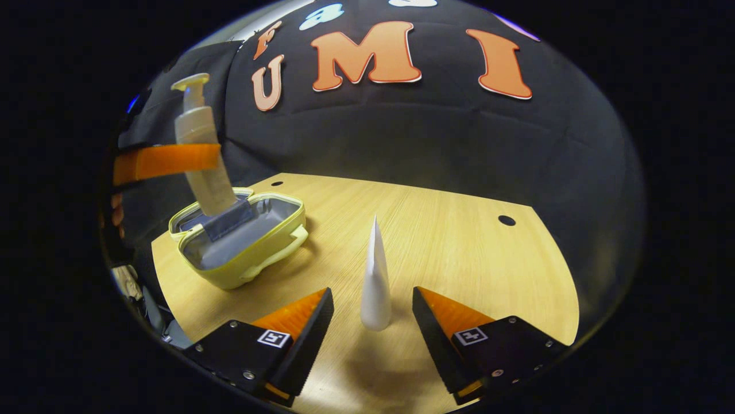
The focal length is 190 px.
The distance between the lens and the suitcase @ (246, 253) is 0.229 meters.
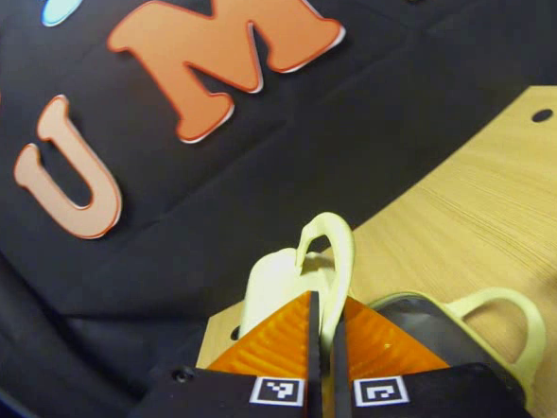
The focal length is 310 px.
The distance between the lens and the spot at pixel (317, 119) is 0.569 meters.
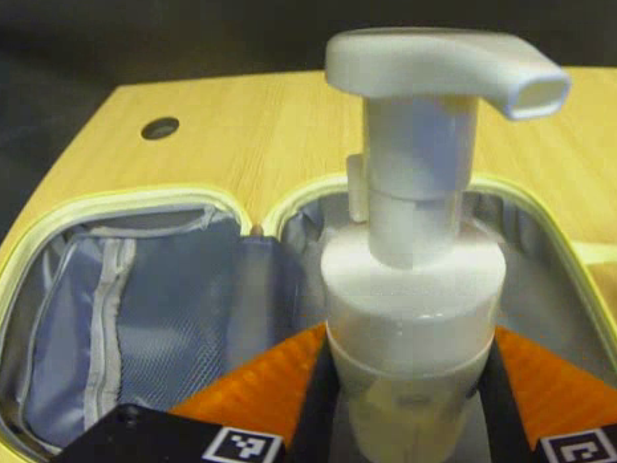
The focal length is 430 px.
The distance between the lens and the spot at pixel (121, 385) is 0.284 meters.
